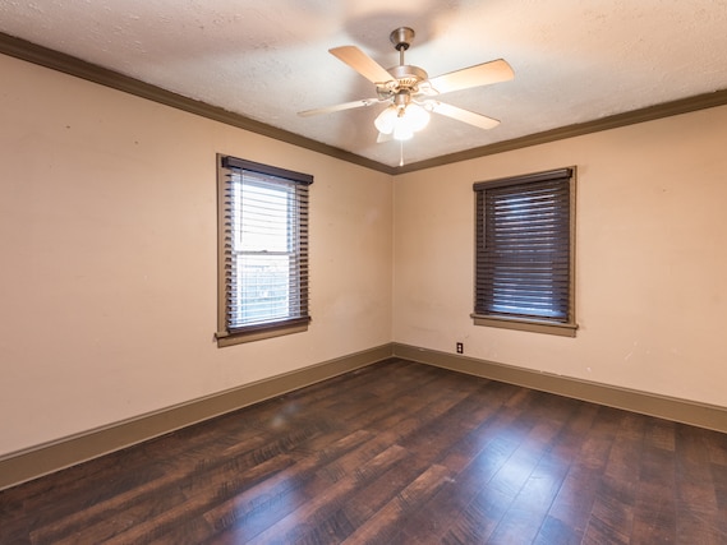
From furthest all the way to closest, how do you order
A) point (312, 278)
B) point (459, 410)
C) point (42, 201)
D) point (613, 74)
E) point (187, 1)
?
1. point (312, 278)
2. point (459, 410)
3. point (613, 74)
4. point (42, 201)
5. point (187, 1)

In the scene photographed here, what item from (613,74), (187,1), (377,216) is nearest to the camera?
(187,1)

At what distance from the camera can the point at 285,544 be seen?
1600 millimetres

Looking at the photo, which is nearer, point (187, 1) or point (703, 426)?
point (187, 1)

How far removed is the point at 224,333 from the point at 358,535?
1.79 metres

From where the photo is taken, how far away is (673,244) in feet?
9.71

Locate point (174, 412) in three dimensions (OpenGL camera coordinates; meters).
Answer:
(-1.38, -1.03, -2.63)

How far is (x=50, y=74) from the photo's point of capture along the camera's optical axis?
2.07 metres

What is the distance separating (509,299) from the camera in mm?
3786

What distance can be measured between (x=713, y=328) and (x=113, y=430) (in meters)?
4.25

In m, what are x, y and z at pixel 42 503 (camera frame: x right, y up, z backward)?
(-1.65, -1.18, -1.81)

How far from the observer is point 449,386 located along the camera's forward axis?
12.1 ft

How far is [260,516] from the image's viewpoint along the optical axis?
1.77 meters

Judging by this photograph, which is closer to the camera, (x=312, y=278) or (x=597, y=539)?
(x=597, y=539)

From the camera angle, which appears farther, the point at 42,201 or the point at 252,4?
the point at 42,201

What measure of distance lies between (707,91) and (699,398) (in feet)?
7.35

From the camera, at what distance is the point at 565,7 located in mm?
1814

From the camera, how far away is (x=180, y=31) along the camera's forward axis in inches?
75.3

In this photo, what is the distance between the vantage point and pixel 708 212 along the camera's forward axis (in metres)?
2.84

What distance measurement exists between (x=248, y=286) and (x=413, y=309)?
215 cm

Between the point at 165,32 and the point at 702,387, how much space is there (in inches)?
168

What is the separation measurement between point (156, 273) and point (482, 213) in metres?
3.10

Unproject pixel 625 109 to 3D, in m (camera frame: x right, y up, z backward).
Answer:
(2.07, 1.30, -3.04)
